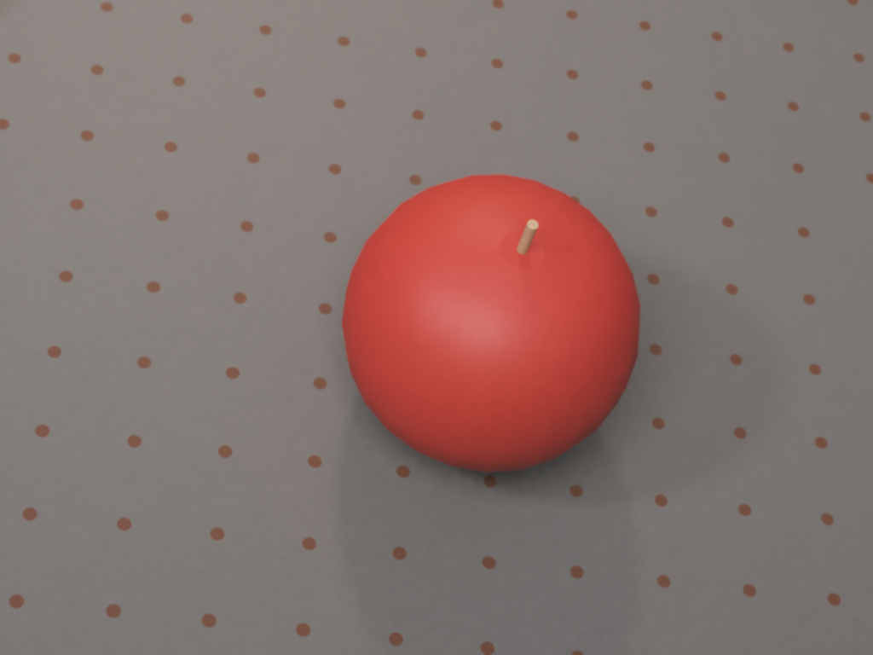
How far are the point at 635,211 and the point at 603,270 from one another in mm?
89

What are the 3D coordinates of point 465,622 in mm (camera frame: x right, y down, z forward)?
(7, 69, 449)

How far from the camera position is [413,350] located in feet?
1.39

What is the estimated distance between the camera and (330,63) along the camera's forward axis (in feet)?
1.72

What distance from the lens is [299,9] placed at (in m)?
0.53

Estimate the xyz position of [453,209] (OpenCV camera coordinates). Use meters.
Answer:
(0.004, -0.027, 0.433)

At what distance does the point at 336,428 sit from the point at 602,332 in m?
0.08

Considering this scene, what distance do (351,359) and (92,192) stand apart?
0.09m

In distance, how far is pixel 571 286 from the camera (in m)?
0.43

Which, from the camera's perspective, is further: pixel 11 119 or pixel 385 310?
pixel 11 119

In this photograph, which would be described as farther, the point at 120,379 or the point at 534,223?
the point at 120,379

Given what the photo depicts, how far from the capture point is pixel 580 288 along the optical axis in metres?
0.43

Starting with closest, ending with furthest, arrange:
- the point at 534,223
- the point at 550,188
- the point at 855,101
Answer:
the point at 534,223 → the point at 550,188 → the point at 855,101

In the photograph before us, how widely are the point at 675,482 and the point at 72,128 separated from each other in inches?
7.03

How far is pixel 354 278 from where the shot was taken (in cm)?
44.4

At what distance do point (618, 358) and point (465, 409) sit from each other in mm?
38

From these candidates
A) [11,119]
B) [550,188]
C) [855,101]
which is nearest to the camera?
[550,188]

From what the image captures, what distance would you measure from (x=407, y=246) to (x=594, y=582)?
95 millimetres

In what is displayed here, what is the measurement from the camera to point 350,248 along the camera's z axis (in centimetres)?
49.5

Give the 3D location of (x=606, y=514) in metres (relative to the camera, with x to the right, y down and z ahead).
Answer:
(0.041, 0.046, 0.470)

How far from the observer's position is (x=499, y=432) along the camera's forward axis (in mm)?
429

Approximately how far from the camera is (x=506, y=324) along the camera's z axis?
0.42 m
